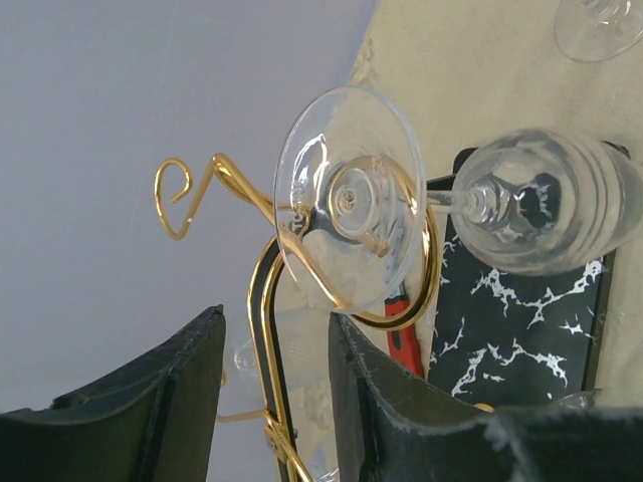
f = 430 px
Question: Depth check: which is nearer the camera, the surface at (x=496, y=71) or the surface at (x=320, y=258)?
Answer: The surface at (x=320, y=258).

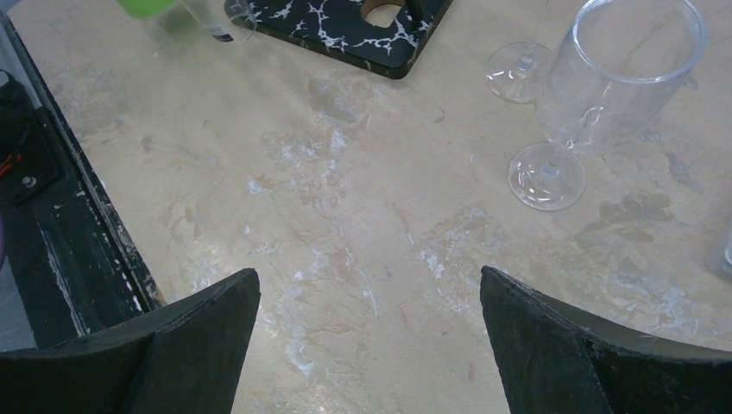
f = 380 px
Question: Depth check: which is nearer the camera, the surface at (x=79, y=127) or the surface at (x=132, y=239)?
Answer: The surface at (x=132, y=239).

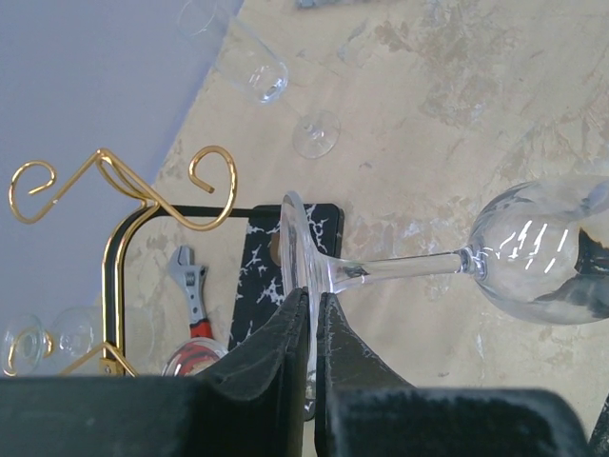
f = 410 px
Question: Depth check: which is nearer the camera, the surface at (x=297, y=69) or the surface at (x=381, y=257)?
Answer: The surface at (x=381, y=257).

